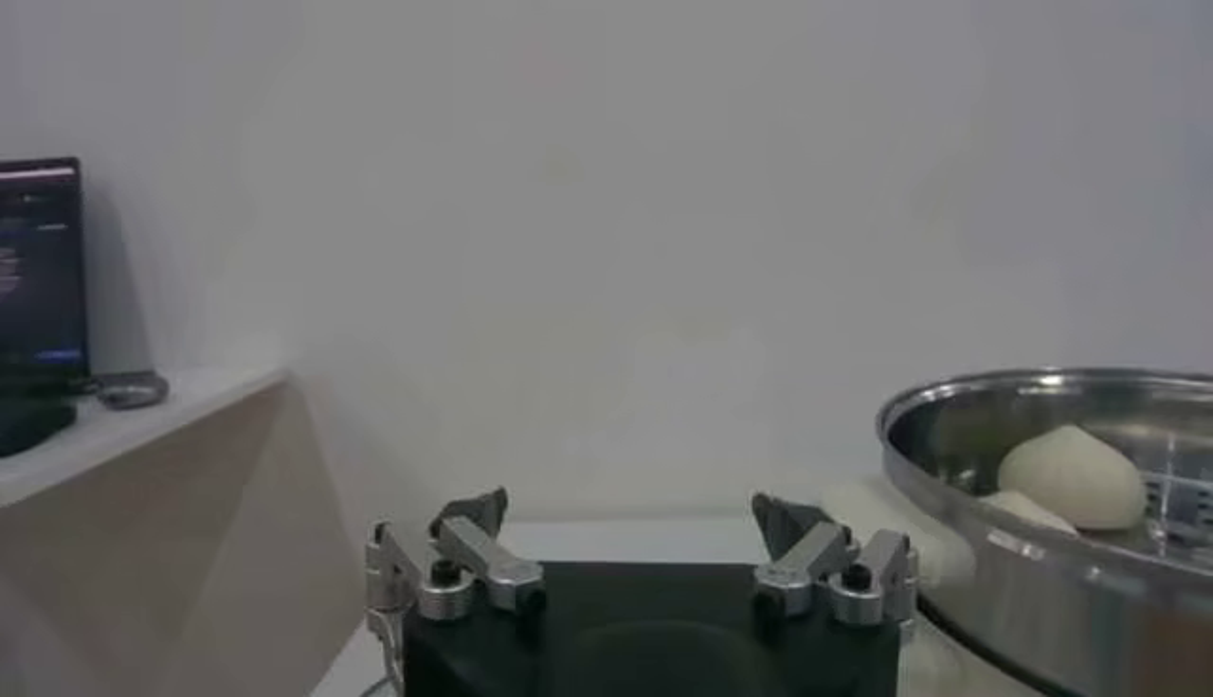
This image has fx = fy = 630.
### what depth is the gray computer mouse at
Roughly 60.1 centimeters

